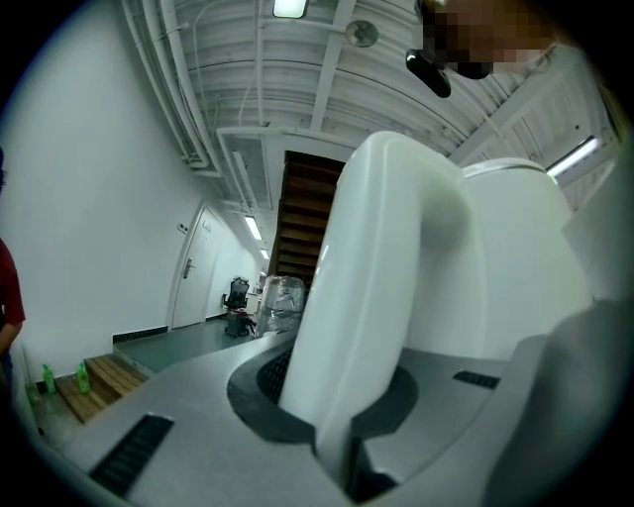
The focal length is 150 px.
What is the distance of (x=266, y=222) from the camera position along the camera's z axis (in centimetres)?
337.7

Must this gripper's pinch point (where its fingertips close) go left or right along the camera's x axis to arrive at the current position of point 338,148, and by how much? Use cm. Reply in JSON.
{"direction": "right", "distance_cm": 23.1}

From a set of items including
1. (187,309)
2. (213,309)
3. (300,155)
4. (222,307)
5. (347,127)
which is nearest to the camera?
(347,127)

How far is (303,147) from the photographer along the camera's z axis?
4.714 feet

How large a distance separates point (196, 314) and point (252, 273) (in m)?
2.44

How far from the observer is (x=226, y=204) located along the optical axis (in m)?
2.75

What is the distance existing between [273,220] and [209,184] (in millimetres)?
1490

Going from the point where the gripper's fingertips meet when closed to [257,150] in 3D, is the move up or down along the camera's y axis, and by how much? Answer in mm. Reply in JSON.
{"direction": "up", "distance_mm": 1487}

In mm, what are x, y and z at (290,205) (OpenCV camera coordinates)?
(-370, -724, 2103)

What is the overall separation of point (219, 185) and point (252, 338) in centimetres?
287.2

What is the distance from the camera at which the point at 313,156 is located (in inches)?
70.14

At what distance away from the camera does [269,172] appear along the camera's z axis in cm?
185.6

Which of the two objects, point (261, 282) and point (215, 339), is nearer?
point (215, 339)

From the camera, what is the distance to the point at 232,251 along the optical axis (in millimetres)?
3710

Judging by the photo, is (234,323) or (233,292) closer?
(234,323)

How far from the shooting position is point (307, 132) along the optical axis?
1274 mm

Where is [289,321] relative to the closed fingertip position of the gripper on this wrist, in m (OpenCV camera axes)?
(-0.335, 0.773, 1.642)

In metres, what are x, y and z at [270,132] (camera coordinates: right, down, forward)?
(-0.452, -1.233, 1.216)

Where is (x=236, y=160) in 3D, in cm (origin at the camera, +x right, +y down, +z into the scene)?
(-103.4, -122.2, 161.5)

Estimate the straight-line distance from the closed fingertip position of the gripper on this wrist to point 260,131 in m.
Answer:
1.78

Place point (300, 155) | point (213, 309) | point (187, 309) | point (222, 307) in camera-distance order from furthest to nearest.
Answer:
point (222, 307), point (213, 309), point (187, 309), point (300, 155)

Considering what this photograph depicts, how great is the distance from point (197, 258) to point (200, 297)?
2.608 ft

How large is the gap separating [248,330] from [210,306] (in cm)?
113.6

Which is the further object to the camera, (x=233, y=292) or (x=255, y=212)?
(x=233, y=292)

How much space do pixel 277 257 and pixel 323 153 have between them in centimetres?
195.1

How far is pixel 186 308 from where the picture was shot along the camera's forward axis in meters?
1.99

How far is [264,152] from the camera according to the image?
152.5 centimetres
